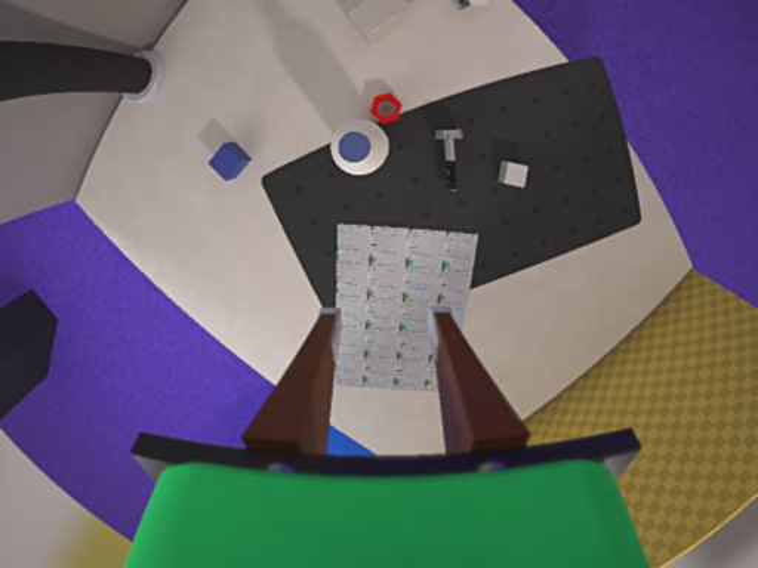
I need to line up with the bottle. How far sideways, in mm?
left by 21 millimetres

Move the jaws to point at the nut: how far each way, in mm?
left by 2 millimetres and up by 66 millimetres

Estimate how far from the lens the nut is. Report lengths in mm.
approximately 438 millimetres

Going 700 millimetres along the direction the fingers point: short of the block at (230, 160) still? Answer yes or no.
no

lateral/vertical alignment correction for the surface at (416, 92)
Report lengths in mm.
right by 47 millimetres and up by 77 millimetres

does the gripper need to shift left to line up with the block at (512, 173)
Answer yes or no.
no

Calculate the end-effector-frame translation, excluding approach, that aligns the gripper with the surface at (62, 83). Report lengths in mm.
left by 359 millimetres and up by 140 millimetres

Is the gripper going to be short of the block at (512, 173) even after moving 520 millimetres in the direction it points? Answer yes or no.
no

